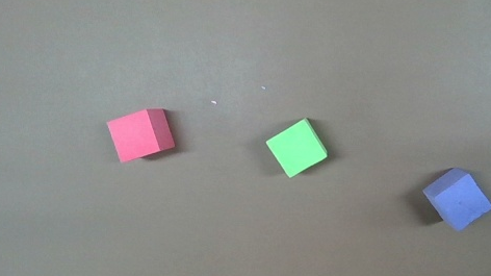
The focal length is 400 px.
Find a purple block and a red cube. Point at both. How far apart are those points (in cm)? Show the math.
Purple block: at (457, 199), depth ≈ 53.9 cm
Red cube: at (143, 135), depth ≈ 55.8 cm
Difference in the image plane ≈ 43.7 cm
Depth difference = 55.8 - 53.9 = 1.9 cm
Distance = √(difference in the image plane² + depth difference²) = √(43.7² + 1.9²) = 43.7 cm
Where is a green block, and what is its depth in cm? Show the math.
Position in the image: (296, 148)
Edge pixels: (277, 161), (318, 136)
Span in pixels = √((318 - 277)² + (161 - 136)²) = 48 px
True span ≈ 6.5 cm
Depth = focal length × true span / span in pixels = 400 × 6.5 / 48 = 54.2 cm
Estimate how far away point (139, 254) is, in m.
0.636
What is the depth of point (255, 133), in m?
0.603
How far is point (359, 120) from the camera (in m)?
0.594
